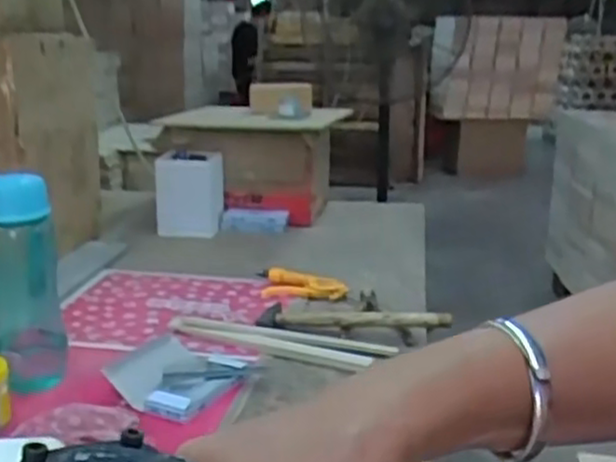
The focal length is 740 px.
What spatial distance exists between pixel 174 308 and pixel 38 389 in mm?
252

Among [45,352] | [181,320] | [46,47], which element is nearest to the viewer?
[45,352]

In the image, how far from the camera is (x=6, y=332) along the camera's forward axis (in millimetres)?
809

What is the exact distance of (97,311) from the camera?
1.02 metres

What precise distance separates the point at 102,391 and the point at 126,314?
0.25m

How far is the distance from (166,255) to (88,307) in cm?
36.3

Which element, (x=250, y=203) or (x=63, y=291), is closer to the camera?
(x=63, y=291)

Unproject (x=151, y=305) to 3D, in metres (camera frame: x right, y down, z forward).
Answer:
(-0.224, 0.106, 1.055)

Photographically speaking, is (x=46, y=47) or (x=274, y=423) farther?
(x=46, y=47)

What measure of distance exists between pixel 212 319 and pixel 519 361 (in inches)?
28.55

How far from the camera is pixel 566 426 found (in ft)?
1.06

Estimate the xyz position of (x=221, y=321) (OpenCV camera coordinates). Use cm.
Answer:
(-11.6, 12.2, 98.7)

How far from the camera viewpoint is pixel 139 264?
1.36 m

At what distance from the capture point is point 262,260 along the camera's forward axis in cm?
147.6

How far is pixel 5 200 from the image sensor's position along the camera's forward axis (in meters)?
0.75

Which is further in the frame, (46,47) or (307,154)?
(307,154)

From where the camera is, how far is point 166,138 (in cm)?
147.8

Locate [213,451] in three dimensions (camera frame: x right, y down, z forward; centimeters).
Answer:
(-3.6, 8.5, 28.5)

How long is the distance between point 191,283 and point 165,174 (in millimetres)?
297

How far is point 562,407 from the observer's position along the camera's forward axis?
31.8 cm

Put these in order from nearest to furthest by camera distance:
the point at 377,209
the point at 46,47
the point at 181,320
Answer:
the point at 181,320, the point at 46,47, the point at 377,209

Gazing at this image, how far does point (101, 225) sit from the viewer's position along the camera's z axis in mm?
1340

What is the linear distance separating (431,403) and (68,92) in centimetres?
104.9
